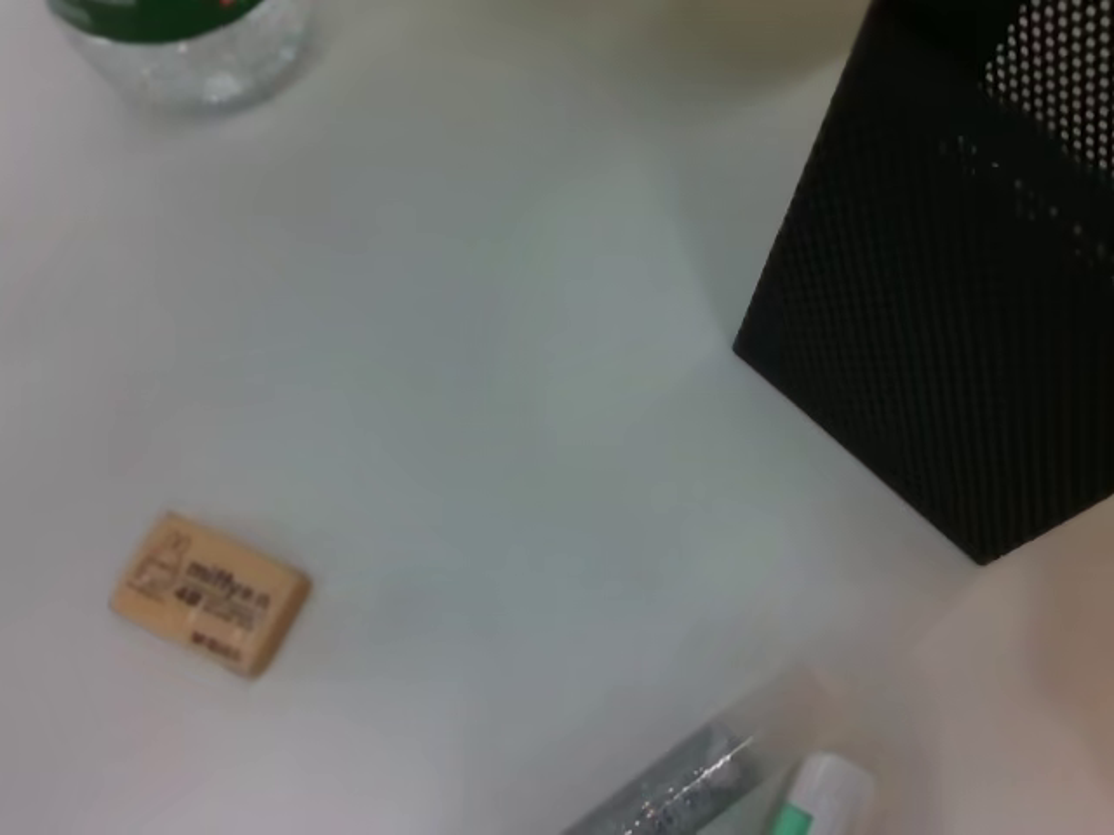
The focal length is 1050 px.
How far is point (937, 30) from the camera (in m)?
0.136
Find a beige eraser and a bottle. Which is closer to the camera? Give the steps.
Beige eraser: at (199, 590), depth ≈ 20.5 cm
Bottle: at (176, 53), depth ≈ 23.3 cm
Comparison: 20.5 < 23.3
Closer: beige eraser
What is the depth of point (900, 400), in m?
0.196
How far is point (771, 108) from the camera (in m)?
0.259
